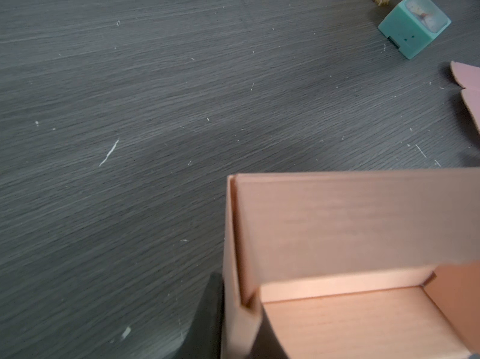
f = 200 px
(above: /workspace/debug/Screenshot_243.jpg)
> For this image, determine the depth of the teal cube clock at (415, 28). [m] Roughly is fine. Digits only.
0.25
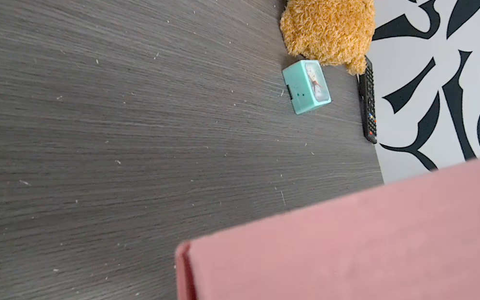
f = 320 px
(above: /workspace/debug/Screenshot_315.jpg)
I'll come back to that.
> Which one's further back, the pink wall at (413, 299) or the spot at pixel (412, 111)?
spot at pixel (412, 111)
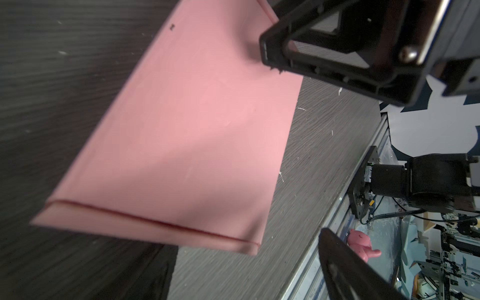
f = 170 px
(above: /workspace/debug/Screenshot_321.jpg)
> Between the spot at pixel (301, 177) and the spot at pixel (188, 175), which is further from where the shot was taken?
spot at pixel (301, 177)
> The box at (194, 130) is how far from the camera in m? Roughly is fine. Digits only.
0.08
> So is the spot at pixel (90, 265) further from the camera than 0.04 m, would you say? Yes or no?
yes
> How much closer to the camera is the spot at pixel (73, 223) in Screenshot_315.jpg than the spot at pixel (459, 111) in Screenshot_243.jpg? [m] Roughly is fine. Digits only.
0.08
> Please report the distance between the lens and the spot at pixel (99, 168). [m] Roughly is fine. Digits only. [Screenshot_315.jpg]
0.21
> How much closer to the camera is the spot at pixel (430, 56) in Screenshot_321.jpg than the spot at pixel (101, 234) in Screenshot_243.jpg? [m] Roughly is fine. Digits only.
0.07
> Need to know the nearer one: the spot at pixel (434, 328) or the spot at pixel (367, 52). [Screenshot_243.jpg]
spot at pixel (434, 328)
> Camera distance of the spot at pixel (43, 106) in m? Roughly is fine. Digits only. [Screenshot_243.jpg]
0.15
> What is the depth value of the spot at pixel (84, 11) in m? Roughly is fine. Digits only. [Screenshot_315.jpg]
0.23
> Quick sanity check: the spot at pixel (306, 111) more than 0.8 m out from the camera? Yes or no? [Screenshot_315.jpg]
no
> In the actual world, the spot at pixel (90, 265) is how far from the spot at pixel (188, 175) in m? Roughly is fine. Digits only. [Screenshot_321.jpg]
0.07
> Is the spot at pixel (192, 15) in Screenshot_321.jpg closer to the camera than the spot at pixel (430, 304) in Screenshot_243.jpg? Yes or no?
yes
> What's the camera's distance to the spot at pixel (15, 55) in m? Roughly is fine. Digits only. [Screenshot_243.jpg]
0.15
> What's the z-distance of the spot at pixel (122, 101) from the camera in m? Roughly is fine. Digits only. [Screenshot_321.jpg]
0.06
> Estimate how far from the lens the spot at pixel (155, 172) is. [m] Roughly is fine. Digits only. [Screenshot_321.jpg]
0.07
